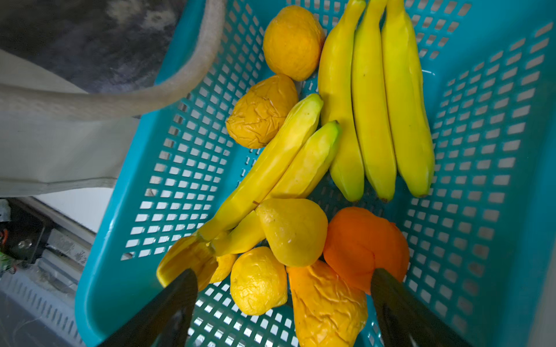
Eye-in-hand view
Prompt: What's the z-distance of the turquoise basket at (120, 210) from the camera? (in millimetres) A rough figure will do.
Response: 150 mm

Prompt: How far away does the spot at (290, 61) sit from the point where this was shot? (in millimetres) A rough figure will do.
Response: 197 mm

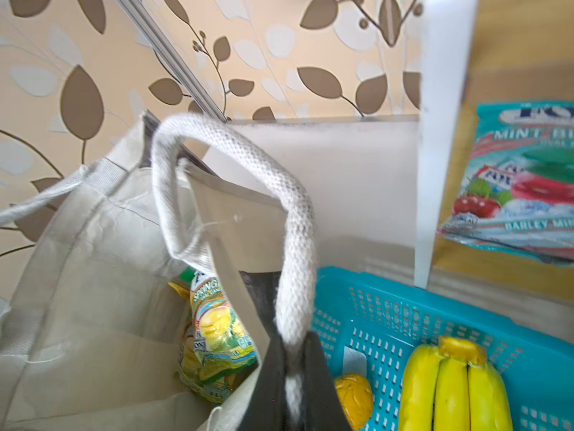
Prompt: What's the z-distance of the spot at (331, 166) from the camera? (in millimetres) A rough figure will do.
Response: 527 mm

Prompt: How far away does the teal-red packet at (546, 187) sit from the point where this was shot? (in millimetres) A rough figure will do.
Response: 166 mm

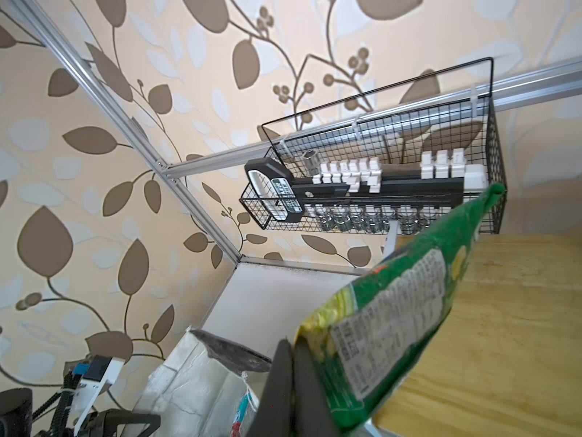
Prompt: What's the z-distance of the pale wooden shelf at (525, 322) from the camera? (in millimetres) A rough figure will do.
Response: 208 mm

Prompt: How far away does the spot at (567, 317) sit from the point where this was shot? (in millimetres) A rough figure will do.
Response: 198 mm

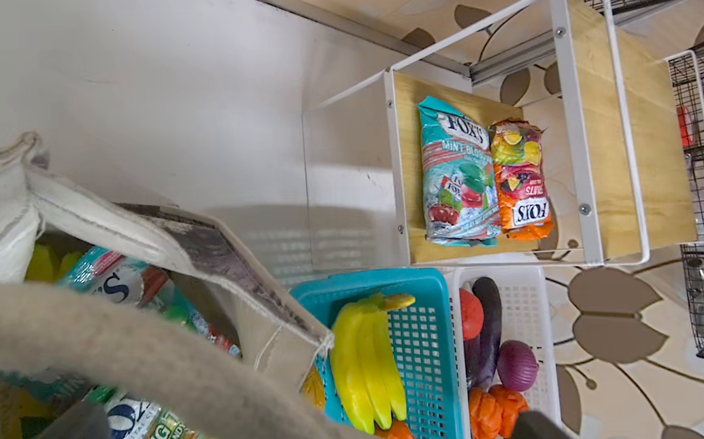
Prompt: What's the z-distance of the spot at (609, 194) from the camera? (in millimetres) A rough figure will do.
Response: 327 mm

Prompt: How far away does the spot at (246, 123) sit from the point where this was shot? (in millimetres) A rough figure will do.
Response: 504 mm

